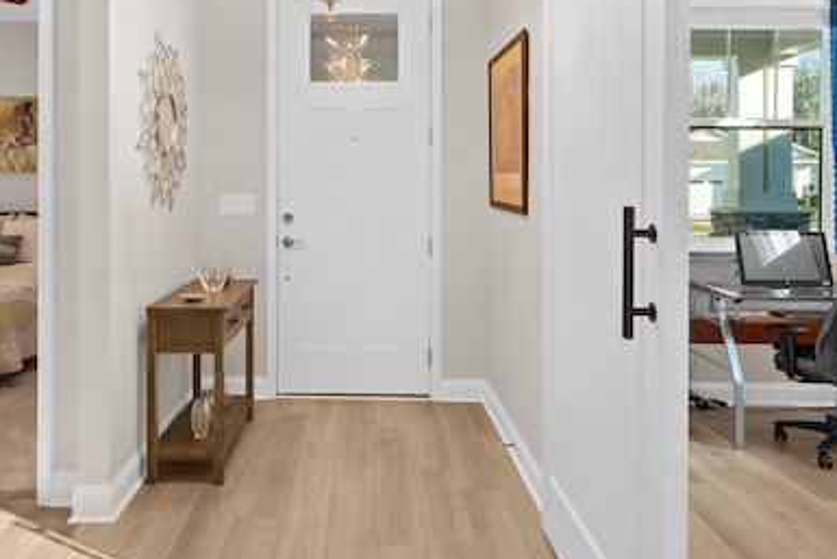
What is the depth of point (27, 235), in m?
5.867
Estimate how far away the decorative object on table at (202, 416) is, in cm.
330.3
